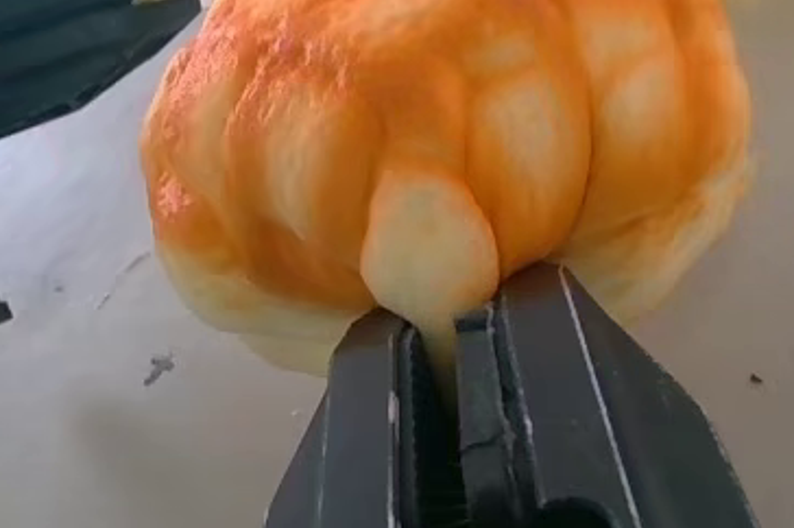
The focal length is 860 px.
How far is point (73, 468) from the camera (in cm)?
22.5
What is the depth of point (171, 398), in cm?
22.7
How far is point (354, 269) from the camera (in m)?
0.086
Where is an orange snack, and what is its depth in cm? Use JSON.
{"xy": [470, 81], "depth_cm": 8.3}
